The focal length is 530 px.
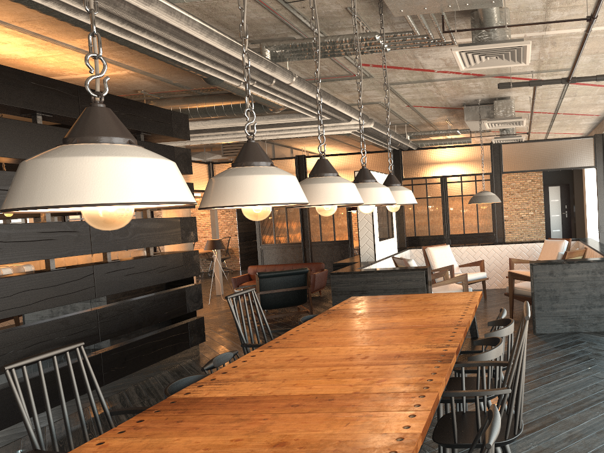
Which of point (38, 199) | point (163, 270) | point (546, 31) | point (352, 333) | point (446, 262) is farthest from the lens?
point (446, 262)

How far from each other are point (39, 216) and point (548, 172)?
13.8 meters

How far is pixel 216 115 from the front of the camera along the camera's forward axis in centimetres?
684

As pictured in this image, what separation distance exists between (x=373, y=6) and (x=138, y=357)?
12.9ft

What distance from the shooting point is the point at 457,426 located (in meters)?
2.42

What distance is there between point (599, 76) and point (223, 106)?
4259 mm

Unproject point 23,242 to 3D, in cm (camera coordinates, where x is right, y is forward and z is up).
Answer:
(-197, 475, -13)

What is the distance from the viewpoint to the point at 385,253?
794cm

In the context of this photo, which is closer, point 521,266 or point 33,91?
point 33,91

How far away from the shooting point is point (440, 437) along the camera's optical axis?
2338mm

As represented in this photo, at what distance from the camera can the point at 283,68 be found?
4760 millimetres

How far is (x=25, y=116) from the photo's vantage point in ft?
16.9

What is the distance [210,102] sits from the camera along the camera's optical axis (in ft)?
22.2

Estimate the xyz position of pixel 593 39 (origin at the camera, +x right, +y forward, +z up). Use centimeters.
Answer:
(277, 461, 186)

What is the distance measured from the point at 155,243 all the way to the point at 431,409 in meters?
4.61

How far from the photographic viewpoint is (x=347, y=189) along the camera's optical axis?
2.47 meters

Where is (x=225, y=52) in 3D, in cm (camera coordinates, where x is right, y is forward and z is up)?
(-53, 430, 130)

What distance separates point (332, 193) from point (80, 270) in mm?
3397

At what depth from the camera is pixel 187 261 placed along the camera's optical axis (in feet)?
21.4

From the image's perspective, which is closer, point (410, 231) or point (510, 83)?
point (510, 83)

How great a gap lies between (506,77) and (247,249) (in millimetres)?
12447

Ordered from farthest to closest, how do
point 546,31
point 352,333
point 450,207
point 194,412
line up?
point 450,207 → point 546,31 → point 352,333 → point 194,412

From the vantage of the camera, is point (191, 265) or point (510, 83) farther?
point (191, 265)
